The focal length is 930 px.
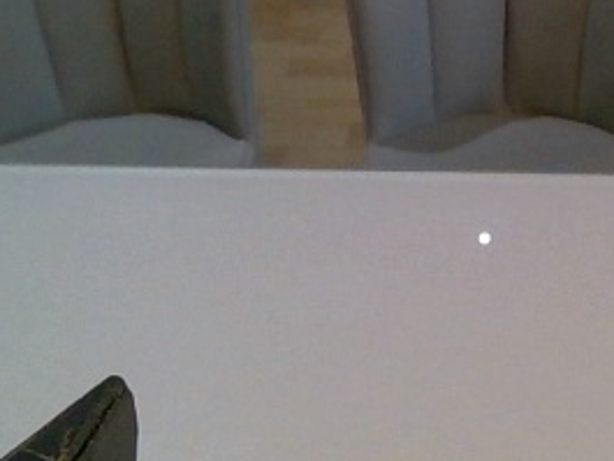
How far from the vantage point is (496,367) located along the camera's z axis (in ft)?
2.02

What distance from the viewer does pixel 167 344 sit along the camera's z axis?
672 millimetres

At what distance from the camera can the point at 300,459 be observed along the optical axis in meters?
0.57

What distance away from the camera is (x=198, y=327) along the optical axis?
2.243 ft

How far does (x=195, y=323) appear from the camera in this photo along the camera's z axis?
0.69 metres

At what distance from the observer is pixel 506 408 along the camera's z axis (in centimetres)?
58.3

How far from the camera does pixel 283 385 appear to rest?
624 millimetres

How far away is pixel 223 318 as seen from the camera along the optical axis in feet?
2.27
